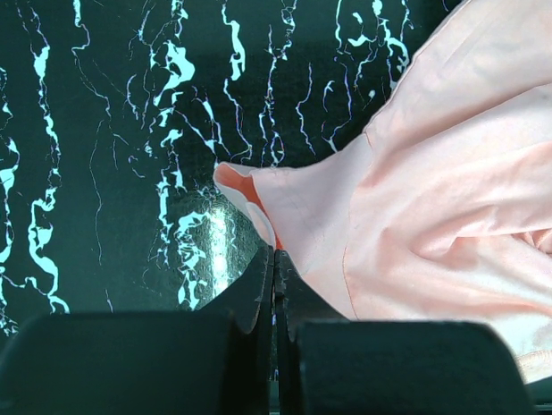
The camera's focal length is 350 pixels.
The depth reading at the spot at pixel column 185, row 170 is 0.314 meters.
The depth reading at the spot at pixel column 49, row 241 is 0.319 meters.
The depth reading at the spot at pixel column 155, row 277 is 0.317 meters.
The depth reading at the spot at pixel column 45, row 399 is 0.029 meters.
